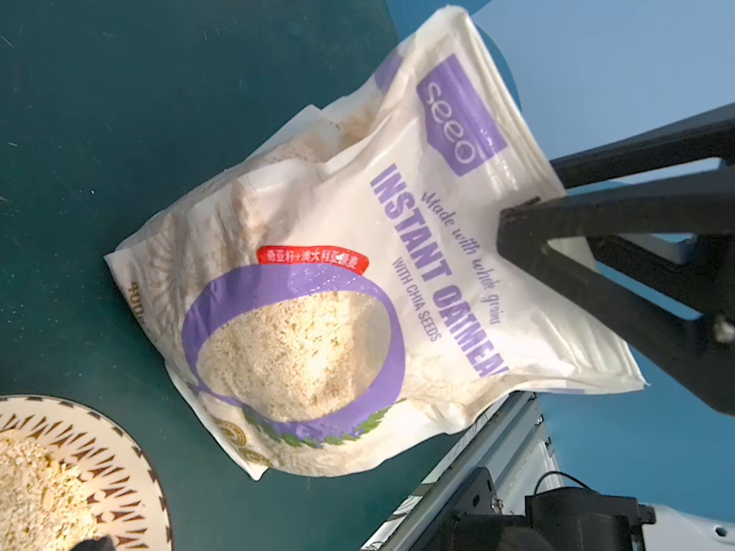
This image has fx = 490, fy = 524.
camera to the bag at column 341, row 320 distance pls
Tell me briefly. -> The bag sits 18.2 centimetres from the camera.
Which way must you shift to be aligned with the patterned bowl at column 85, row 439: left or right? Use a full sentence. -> Relative to my fingers, the patterned bowl at column 85, row 439 is on my left.
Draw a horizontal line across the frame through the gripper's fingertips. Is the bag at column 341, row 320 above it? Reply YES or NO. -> YES.
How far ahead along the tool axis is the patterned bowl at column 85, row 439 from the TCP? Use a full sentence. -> The axial distance from the jaws to the patterned bowl at column 85, row 439 is 7.0 centimetres.
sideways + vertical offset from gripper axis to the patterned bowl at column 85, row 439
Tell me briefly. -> You'd move 8.1 centimetres left and 4.9 centimetres down.
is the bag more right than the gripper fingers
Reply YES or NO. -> YES.
